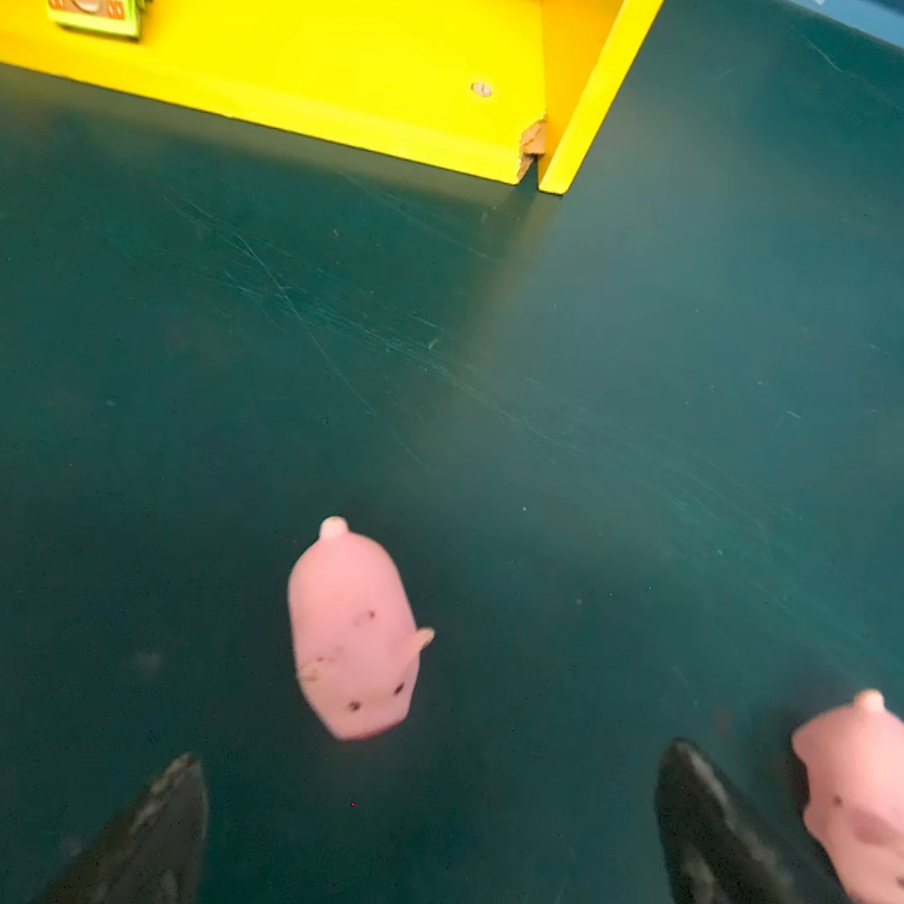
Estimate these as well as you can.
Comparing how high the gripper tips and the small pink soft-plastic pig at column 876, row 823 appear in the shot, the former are higher.
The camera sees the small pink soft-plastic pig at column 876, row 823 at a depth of 0.145 m.
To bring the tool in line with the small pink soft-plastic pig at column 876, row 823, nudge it right.
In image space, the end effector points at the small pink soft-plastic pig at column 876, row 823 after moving down.
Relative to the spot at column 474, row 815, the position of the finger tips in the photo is higher.
